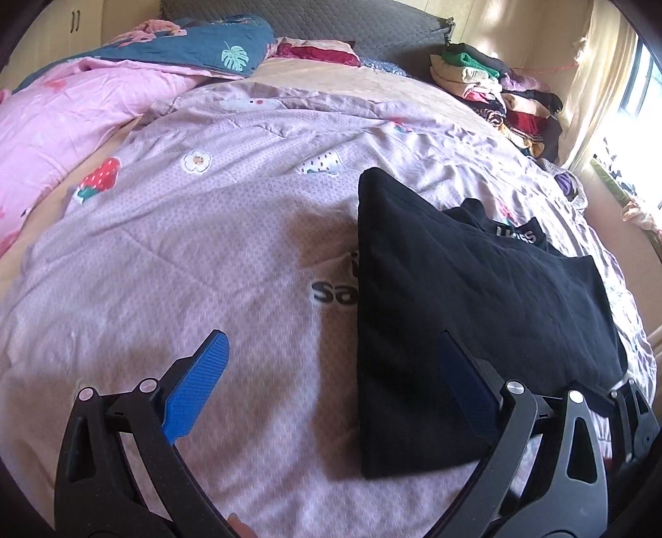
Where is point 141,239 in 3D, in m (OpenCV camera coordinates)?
(-0.154, -0.020, 0.165)

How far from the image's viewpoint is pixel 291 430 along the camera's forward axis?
0.112 m

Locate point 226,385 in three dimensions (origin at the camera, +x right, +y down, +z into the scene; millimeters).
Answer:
(-58, 67, 121)

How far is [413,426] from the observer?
0.363ft

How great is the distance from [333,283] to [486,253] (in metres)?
0.146

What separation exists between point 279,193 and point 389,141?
227 millimetres

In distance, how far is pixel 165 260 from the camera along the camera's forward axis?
0.160m

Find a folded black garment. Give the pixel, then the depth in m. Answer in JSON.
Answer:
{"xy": [467, 297], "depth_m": 0.166}

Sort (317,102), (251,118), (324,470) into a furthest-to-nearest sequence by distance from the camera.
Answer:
(317,102), (251,118), (324,470)

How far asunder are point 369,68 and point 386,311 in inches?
63.27

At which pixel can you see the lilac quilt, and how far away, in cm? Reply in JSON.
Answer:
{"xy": [207, 231], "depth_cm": 18.3}

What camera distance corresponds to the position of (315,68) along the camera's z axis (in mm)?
853

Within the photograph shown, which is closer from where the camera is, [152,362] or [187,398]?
[187,398]

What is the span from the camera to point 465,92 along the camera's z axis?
44.28 inches

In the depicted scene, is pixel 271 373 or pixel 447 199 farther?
pixel 447 199

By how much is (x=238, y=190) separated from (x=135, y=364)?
0.168 metres

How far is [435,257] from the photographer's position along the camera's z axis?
0.592ft

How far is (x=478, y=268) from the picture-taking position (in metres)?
0.189

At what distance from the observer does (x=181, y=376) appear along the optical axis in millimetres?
71
